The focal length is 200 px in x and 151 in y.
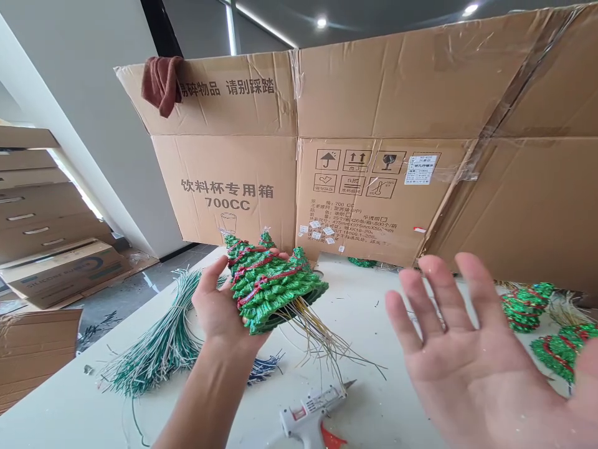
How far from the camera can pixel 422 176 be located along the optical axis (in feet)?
1.47

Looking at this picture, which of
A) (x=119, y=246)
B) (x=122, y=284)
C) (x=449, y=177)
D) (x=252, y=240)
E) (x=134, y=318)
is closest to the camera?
(x=449, y=177)

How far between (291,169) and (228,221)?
0.33m

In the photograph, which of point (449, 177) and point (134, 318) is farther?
point (134, 318)

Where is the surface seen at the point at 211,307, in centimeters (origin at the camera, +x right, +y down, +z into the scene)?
(-9.2, 11.5, 20.9)

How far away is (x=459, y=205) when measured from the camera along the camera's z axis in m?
0.47

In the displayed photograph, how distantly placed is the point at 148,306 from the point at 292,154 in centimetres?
64.7

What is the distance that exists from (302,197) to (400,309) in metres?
0.48

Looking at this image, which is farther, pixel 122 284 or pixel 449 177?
pixel 122 284

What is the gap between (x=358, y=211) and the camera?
548mm

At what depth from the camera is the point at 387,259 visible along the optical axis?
606mm

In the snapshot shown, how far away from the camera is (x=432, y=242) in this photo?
1.794ft

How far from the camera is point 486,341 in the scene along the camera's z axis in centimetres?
14.7

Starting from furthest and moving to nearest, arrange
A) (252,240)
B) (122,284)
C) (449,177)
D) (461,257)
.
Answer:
(122,284), (252,240), (449,177), (461,257)

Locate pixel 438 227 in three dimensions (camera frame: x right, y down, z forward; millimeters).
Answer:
(362, 12, 513)

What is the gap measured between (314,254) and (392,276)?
10.71 inches

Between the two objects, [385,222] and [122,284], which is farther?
[122,284]

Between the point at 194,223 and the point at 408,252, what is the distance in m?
0.75

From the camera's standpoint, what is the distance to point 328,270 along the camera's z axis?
0.66 metres

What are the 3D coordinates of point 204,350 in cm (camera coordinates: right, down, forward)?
(-10.0, 17.6, 20.9)

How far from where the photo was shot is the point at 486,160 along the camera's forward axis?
39.9 centimetres

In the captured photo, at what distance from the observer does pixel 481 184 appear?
1.418 ft

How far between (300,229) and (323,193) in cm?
17.7
